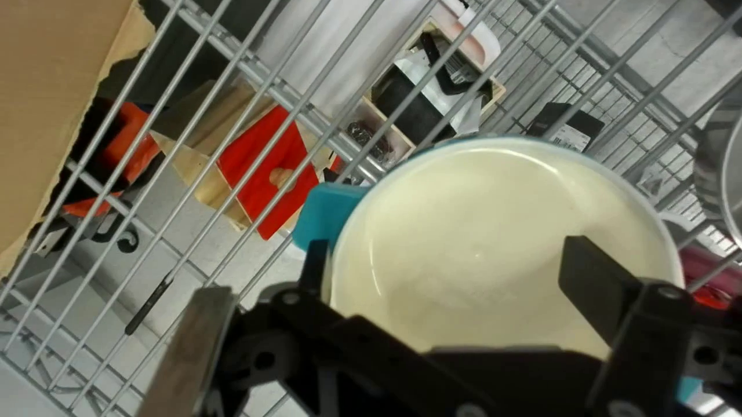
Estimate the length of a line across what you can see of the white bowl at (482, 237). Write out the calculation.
Physical span ≈ 11.7 cm
Edge pixels: (338, 239), (677, 252)
Apparent span = √((677 − 338)² + (252 − 239)²) = 339 px
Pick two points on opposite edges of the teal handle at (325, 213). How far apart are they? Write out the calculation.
Physical span ≈ 3.1 cm
Edge pixels: (302, 250), (344, 184)
Apparent span = √((344 − 302)² + (250 − 184)²) = 78 px
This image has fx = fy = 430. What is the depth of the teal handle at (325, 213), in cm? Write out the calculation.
Depth = focal length × physical span / apparent span = 430 × 3.1 / 78 = 17.1 cm
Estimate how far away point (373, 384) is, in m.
0.082
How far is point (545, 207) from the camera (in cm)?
17.0
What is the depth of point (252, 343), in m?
0.109
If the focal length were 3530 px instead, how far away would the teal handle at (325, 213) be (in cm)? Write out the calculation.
Depth = focal length × physical span / apparent span = 3530 × 3.1 / 78 = 140.3 cm
